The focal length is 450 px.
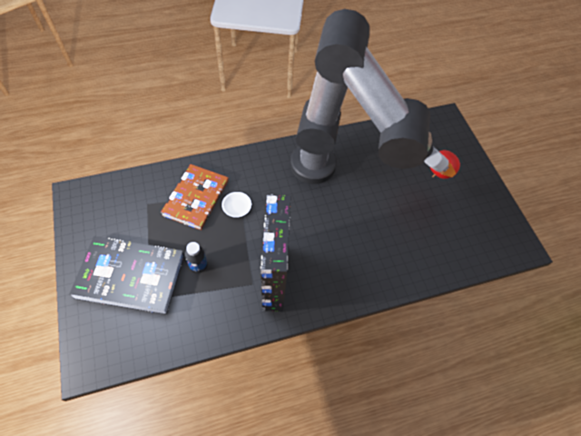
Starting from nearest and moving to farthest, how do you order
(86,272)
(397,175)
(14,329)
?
1. (86,272)
2. (397,175)
3. (14,329)

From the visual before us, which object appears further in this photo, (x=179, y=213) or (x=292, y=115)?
(x=292, y=115)

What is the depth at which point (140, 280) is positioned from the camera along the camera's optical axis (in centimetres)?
115.6

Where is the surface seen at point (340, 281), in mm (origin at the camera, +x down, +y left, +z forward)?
(171, -137, 1216)

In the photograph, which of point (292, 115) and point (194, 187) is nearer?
point (194, 187)

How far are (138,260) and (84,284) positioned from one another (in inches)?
5.60

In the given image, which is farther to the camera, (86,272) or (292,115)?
(292,115)

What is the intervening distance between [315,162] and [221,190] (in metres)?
0.29

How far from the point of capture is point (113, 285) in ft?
3.76

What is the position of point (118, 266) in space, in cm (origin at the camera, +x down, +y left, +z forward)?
(12.7, 45.0, 117.1)

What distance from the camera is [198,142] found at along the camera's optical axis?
2.39 meters

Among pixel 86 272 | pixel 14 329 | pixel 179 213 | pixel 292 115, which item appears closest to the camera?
pixel 86 272

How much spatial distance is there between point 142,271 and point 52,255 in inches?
44.02

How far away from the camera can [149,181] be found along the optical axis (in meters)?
1.34

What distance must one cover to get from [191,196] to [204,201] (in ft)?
0.14

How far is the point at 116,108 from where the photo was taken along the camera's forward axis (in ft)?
8.14

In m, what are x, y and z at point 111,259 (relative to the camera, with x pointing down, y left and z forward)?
(0.109, 0.472, 1.180)

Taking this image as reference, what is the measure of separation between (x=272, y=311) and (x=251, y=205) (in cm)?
32.5

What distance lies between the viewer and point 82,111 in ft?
8.07

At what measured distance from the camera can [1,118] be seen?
241.0cm

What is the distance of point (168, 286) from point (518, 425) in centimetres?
151.7

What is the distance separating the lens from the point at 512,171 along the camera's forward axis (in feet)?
7.85

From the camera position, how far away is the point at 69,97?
98.56 inches
